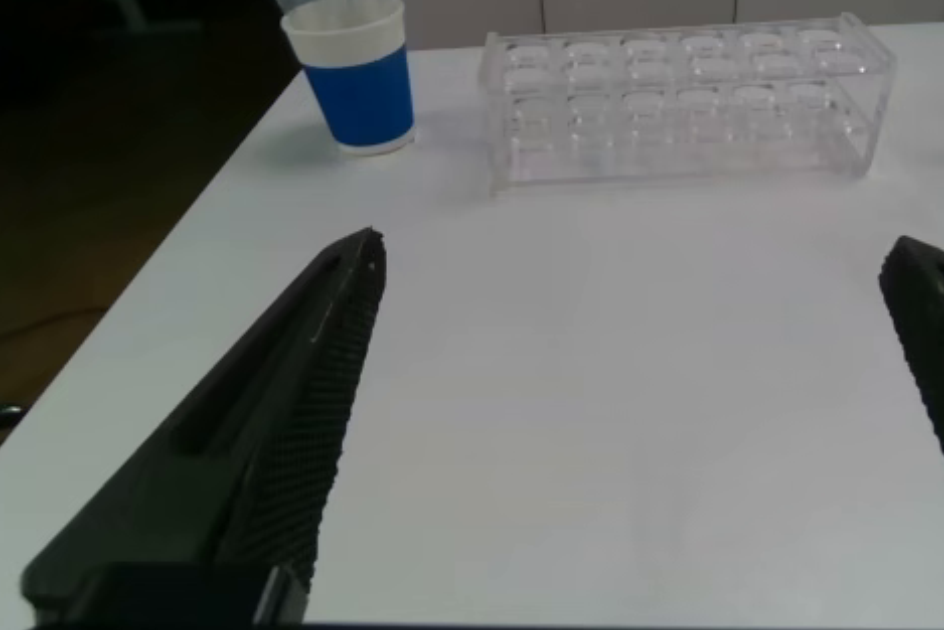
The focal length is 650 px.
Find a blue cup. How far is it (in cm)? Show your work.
Position in the image: (345, 71)
Endpoints: (309, 78), (407, 69)
Span in pixels = sqrt((407 - 309)^2 + (78 - 69)^2) = 98 px
Actual span: about 6.3 cm
Distance from the camera = focal length * actual span / span in pixels = 650 * 6.3 / 98 = 41.8 cm
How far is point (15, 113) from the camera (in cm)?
242.1
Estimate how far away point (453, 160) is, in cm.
44.8
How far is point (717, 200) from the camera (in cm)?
39.2
